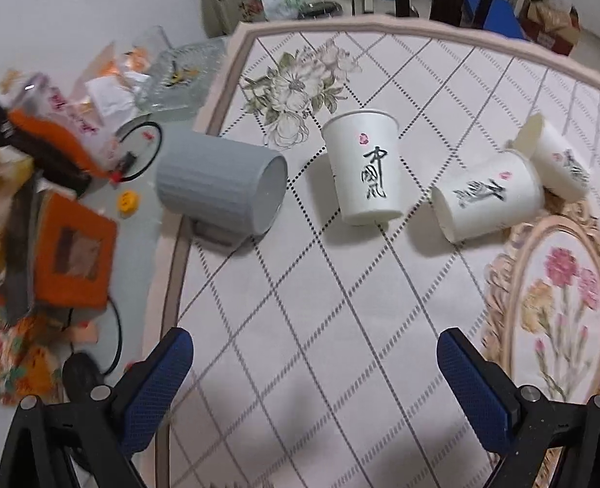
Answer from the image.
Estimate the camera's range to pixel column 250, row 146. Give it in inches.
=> 9.5 inches.
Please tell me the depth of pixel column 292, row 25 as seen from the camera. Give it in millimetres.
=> 378 millimetres.
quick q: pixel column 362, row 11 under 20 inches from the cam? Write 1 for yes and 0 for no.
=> 0
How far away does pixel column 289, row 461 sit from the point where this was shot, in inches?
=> 9.0 inches.
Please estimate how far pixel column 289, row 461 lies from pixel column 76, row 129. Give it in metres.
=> 0.441 metres.
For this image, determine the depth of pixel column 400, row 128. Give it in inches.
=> 11.7 inches.
